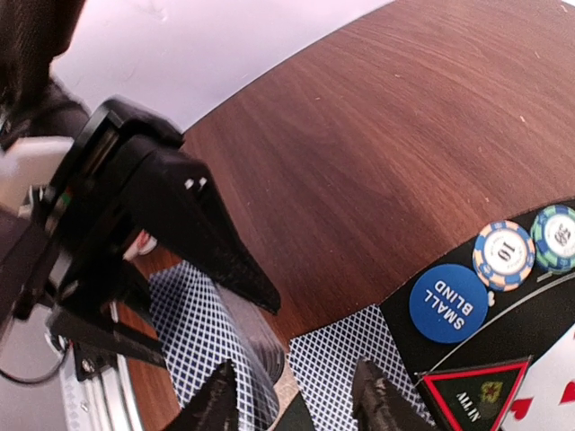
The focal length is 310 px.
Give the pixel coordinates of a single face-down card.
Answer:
(350, 364)

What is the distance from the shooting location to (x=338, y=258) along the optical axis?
20.7 cm

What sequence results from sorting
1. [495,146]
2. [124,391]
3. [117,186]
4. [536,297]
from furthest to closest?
[124,391] > [495,146] > [536,297] > [117,186]

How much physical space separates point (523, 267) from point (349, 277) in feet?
0.367

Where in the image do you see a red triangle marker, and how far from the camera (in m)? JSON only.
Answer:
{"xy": [472, 391], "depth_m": 0.122}

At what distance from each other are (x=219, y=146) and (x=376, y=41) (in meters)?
0.224

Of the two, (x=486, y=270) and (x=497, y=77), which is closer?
(x=486, y=270)

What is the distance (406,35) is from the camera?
0.302m

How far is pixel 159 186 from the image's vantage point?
93 millimetres

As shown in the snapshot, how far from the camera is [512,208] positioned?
0.170 metres

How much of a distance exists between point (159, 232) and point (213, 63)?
0.369 metres

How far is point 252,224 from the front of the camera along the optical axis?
0.825 ft

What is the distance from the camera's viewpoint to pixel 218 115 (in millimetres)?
358

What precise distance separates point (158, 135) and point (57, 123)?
0.048 meters

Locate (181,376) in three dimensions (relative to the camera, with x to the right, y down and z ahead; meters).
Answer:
(-0.045, 0.066, 0.105)

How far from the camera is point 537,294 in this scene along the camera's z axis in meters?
0.137

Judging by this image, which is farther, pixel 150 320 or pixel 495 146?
pixel 495 146

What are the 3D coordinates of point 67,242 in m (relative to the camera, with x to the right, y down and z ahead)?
(-0.082, 0.011, 0.090)

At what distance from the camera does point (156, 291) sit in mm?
140
